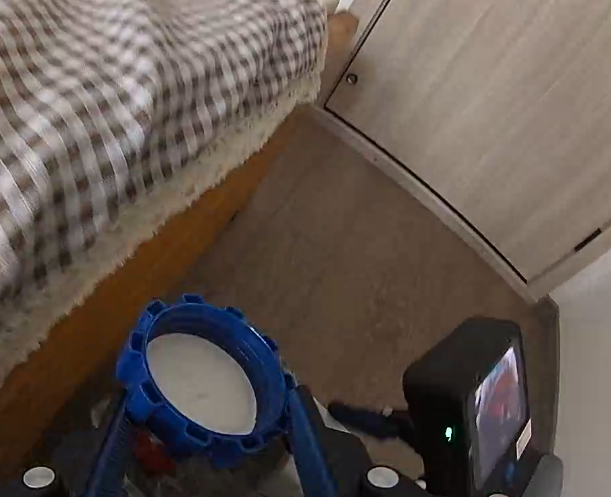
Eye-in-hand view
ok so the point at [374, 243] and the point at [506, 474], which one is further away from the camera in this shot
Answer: The point at [374, 243]
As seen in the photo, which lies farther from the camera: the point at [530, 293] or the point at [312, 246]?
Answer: The point at [530, 293]
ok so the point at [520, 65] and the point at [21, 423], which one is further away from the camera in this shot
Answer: The point at [520, 65]
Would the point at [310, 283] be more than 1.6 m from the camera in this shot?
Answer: No
